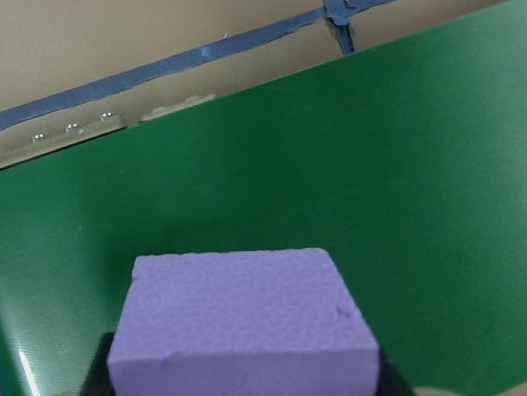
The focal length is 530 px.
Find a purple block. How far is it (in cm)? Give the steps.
Position in the image: (242, 345)
Edge pixels: (113, 345), (376, 345)
Apparent span = 376 − 113 = 263 px
Actual span ≈ 6.2 cm
Depth = focal length × actual span / apparent span = 530 × 6.2 / 263 = 12.5 cm
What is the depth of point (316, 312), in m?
0.134
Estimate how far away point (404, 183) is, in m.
0.217
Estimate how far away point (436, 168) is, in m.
0.219
